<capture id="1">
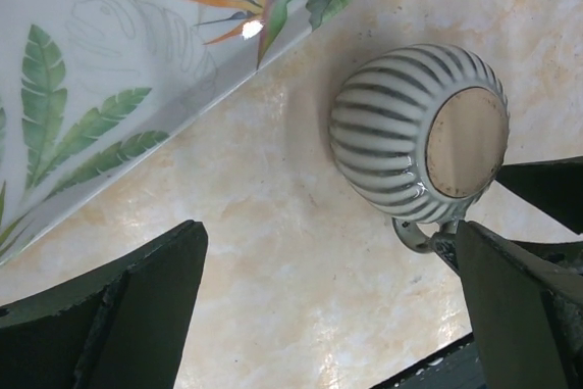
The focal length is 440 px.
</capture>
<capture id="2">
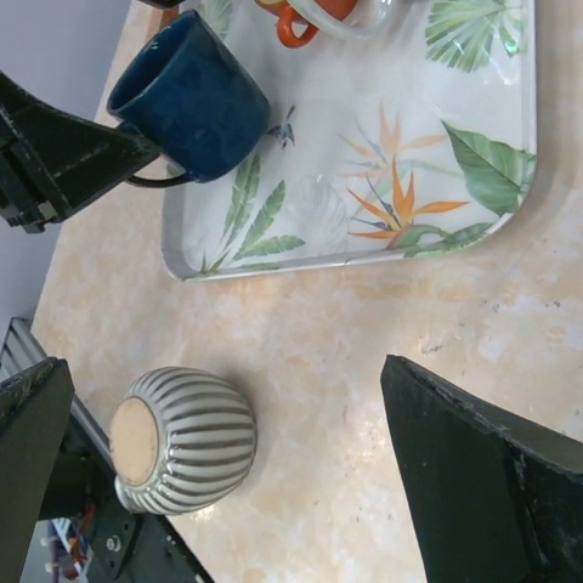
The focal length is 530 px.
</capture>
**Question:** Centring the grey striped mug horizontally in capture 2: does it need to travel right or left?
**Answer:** Right

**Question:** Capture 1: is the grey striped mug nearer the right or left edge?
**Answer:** Right

